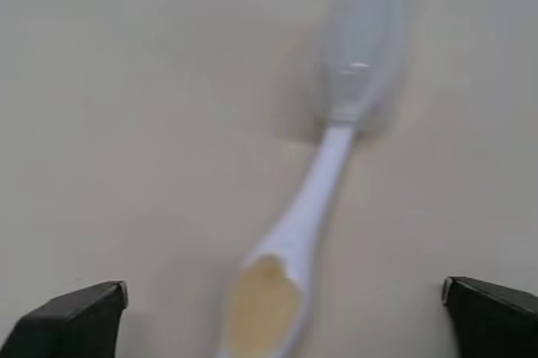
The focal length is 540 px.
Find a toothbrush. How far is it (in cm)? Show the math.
Position in the image: (277, 284)
Endpoints: (241, 263), (312, 289)
Size in the image = √((312 − 241)² + (289 − 263)²) = 76 px
Physical size ≈ 1.4 cm
Depth = focal length × physical size / size in the image = 540 × 1.4 / 76 = 9.9 cm
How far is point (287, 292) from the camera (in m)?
0.097
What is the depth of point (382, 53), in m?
0.116
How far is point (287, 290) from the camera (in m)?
0.097
